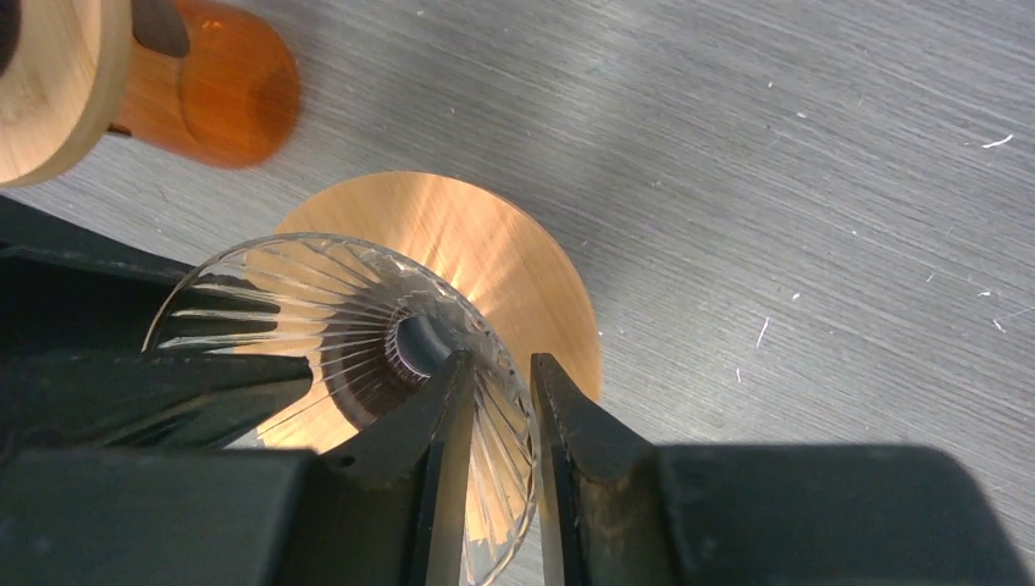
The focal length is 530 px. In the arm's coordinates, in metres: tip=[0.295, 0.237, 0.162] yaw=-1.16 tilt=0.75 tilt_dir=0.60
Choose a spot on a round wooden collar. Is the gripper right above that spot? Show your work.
Round wooden collar: at (62, 79)
Spot straight below the gripper: (500, 363)
Error right in the image ≈ -0.147 m
Error up in the image ≈ 0.087 m
Image right, in the arm's axes = (cos(yaw), sin(yaw)) = (cos(-1.16), sin(-1.16)) = (0.399, -0.917)
Image up, in the arm's axes = (-sin(yaw), cos(yaw)) = (0.917, 0.399)
Move = error right × image right + error up × image up = -0.147 × (0.399, -0.917) + 0.087 × (0.917, 0.399) = (0.021, 0.170) m
New position = tip + move = (0.295, 0.237) + (0.021, 0.170) = (0.316, 0.407) m
Distance to move = √(0.021² + 0.170²) = 0.171 m
Lined up (within 0.02 m)? 0.171 ≥ 0.02, so no
